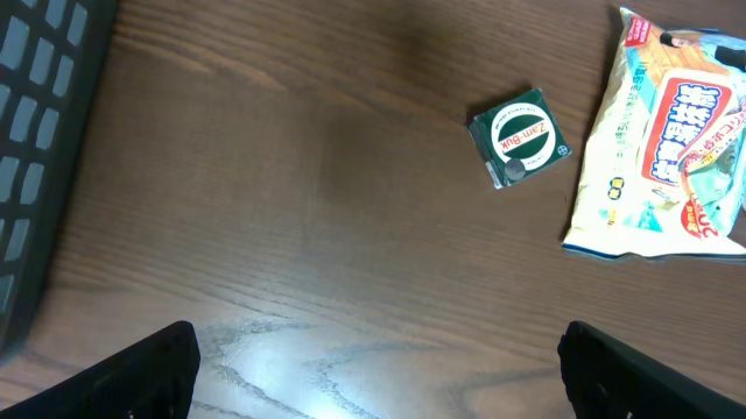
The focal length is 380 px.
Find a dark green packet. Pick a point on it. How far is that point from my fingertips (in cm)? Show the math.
Where the fingertips would meet: pixel (372, 343), depth ~ 9.5 cm
Dark green packet: pixel (516, 134), depth ~ 30.2 cm
Forward = object depth - fingertip depth = 30.2 - 9.5 = 20.7 cm
Right of the fingertips ~ 11.3 cm
Down from the fingertips ~ -9.4 cm
Total distance = sqrt(forward**2 + right**2 + down**2) = sqrt(20.7**2 + 11.3**2 + (-9.4)**2) = 25.4 cm
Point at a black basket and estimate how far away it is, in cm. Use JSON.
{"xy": [55, 30], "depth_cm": 22.9}
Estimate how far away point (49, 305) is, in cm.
28.0
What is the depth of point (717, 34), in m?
0.300
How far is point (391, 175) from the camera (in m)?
0.315
